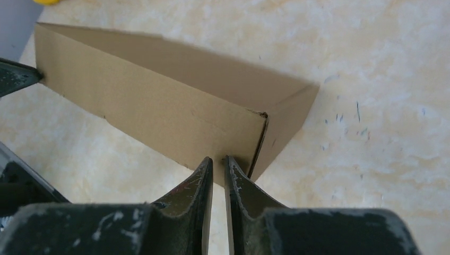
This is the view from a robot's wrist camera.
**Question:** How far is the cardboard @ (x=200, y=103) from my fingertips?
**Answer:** approximately 3.9 cm

